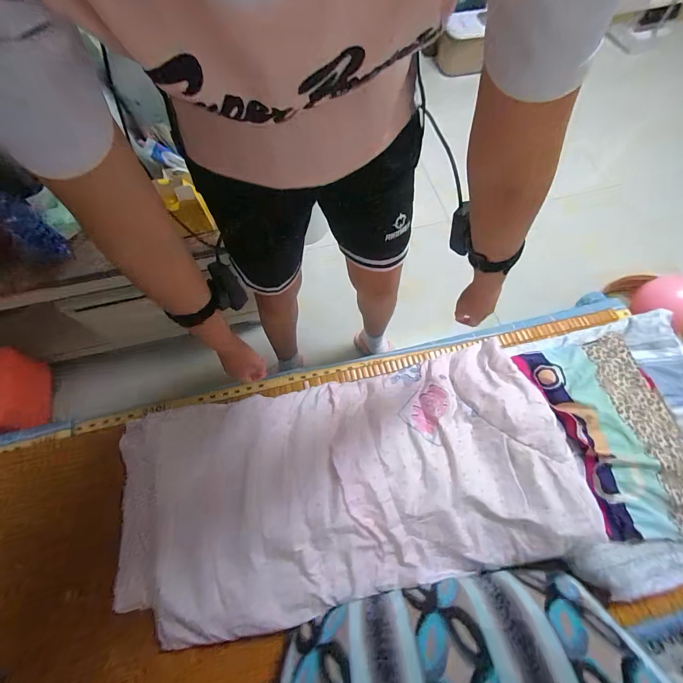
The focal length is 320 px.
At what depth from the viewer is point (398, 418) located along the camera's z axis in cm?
75.4

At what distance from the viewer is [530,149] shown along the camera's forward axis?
285 mm

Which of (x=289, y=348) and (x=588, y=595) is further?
(x=289, y=348)

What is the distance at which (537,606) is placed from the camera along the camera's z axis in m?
0.551

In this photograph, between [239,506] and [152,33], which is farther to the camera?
[239,506]

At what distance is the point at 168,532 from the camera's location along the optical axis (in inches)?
26.44

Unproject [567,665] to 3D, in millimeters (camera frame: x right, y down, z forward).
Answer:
(337, 483, 480)

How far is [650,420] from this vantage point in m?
0.703

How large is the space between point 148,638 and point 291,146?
1.033m

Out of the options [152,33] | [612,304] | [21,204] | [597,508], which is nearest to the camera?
[152,33]

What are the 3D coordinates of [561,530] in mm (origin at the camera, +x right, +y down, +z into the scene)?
(412, 355, 603)

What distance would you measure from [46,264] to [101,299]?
0.339m

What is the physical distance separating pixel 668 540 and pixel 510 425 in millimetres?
356

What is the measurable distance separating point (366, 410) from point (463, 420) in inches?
8.61

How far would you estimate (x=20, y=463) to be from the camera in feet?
2.672

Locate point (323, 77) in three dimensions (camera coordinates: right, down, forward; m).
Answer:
(-0.013, -0.187, 0.228)

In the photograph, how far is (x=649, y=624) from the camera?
0.654m

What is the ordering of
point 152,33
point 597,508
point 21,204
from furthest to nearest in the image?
point 21,204
point 597,508
point 152,33

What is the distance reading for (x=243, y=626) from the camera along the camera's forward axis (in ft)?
2.073

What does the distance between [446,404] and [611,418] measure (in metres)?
0.351

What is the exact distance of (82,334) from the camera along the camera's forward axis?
1.024 meters

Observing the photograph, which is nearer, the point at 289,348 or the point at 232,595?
the point at 232,595

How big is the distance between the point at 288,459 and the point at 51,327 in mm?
836
